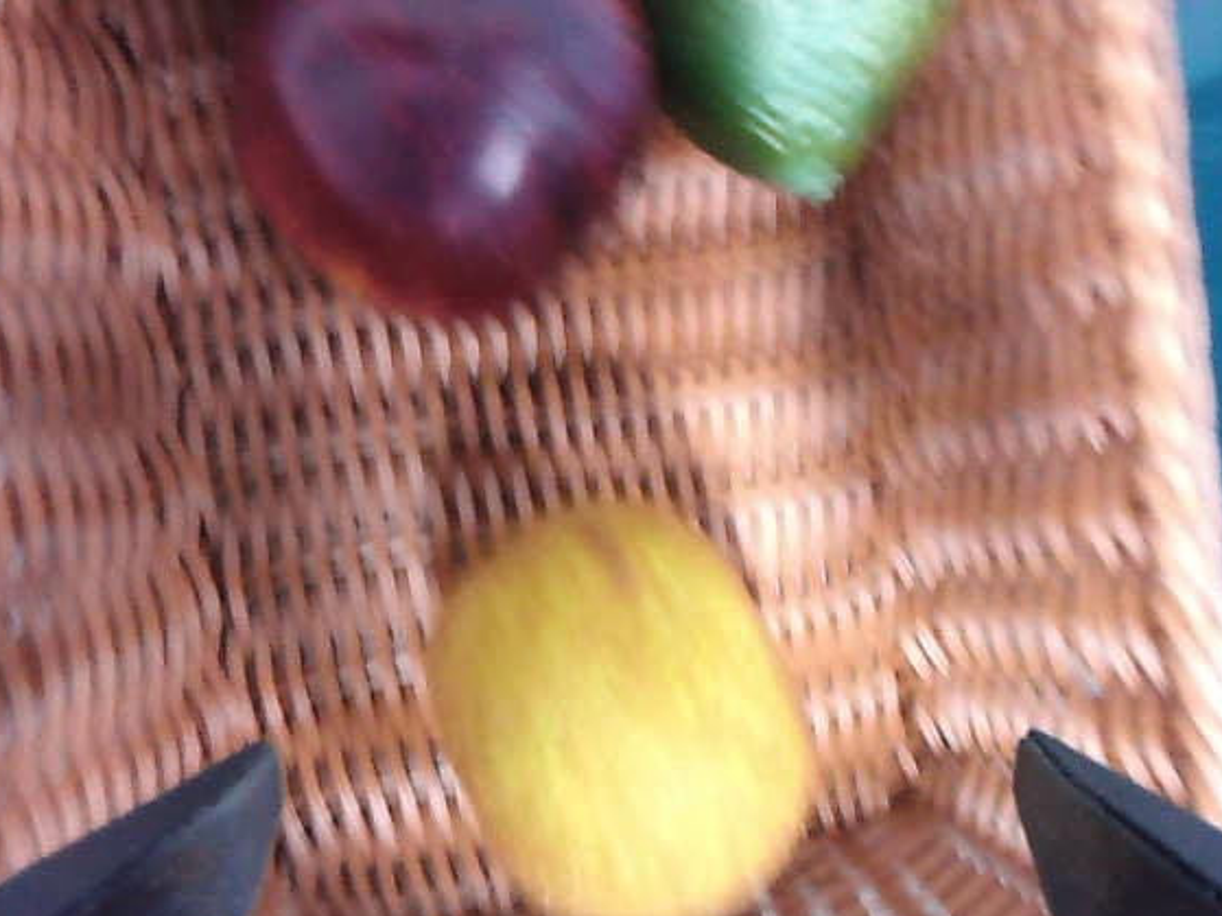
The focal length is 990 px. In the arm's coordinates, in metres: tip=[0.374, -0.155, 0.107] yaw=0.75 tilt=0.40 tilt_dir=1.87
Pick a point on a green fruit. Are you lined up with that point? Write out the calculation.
Green fruit: pixel (794, 77)
Going straight down, the gripper lands at: (628, 723)
Error right in the picture ≈ 0.026 m
Error up in the picture ≈ 0.098 m
Picture right, in the arm's axes = (cos(yaw), sin(yaw)) = (cos(0.75), sin(0.75)) = (0.732, 0.682)
Picture up, in the arm's axes = (-sin(yaw), cos(yaw)) = (-0.682, 0.732)
Move = error right * picture right + error up * picture up = 0.026 * (0.732, 0.682) + 0.098 * (-0.682, 0.732) = (-0.048, 0.089) m
New position = tip + move = (0.374, -0.155) + (-0.048, 0.089) = (0.326, -0.066) m
Distance to move = sqrt((-0.048)^2 + 0.089^2) = 0.101 m
Lined up (within 0.02 m)? 0.101 >= 0.02, so no
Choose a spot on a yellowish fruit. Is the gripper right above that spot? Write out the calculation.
Yellowish fruit: pixel (617, 720)
Going straight down, the gripper lands at: (628, 723)
Error right in the picture ≈ -0.002 m
Error up in the picture ≈ 0.001 m
Picture right, in the arm's axes = (cos(yaw), sin(yaw)) = (cos(0.75), sin(0.75)) = (0.732, 0.682)
Picture up, in the arm's axes = (-sin(yaw), cos(yaw)) = (-0.682, 0.732)
Move = error right * picture right + error up * picture up = -0.002 * (0.732, 0.682) + 0.001 * (-0.682, 0.732) = (-0.002, -0.001) m
New position = tip + move = (0.374, -0.155) + (-0.002, -0.001) = (0.372, -0.156) m
Distance to move = sqrt((-0.002)^2 + (-0.001)^2) = 0.002 m
Lined up (within 0.02 m)? 0.002 < 0.02, so yes
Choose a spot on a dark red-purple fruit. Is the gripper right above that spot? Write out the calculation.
Dark red-purple fruit: pixel (447, 134)
Going straight down, the gripper lands at: (628, 723)
Error right in the picture ≈ -0.026 m
Error up in the picture ≈ 0.081 m
Picture right, in the arm's axes = (cos(yaw), sin(yaw)) = (cos(0.75), sin(0.75)) = (0.732, 0.682)
Picture up, in the arm's axes = (-sin(yaw), cos(yaw)) = (-0.682, 0.732)
Move = error right * picture right + error up * picture up = -0.026 * (0.732, 0.682) + 0.081 * (-0.682, 0.732) = (-0.074, 0.042) m
New position = tip + move = (0.374, -0.155) + (-0.074, 0.042) = (0.300, -0.113) m
Distance to move = sqrt((-0.074)^2 + 0.042^2) = 0.085 m
Lined up (within 0.02 m)? 0.085 >= 0.02, so no
